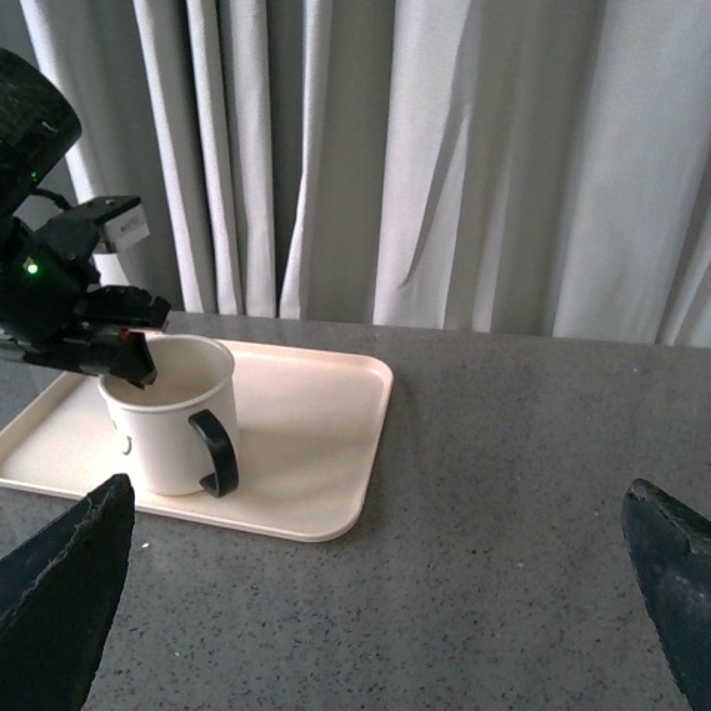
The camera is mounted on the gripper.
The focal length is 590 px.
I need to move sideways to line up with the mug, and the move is 108 millimetres left.
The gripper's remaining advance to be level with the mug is 232 millimetres.
